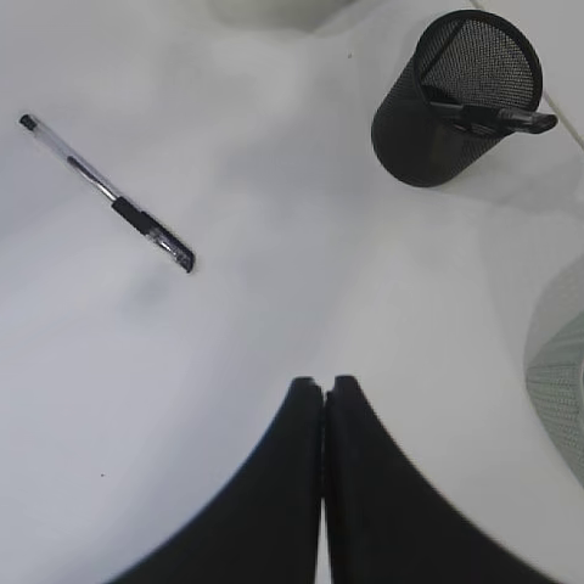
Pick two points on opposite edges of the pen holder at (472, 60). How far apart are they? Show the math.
True size: about 12.5 cm
Edge pixels: (382, 163), (520, 32)
Apparent size = sqrt((520 - 382)^2 + (163 - 32)^2) = 190 px
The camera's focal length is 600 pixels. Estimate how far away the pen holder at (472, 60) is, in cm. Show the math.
Depth = focal length * true size / apparent size = 600 * 12.5 / 190 = 39.5 cm
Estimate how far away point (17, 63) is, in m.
0.422
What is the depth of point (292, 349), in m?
0.418
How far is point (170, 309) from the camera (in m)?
0.408
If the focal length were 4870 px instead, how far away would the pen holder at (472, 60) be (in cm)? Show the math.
Depth = focal length * true size / apparent size = 4870 * 12.5 / 190 = 320.4 cm
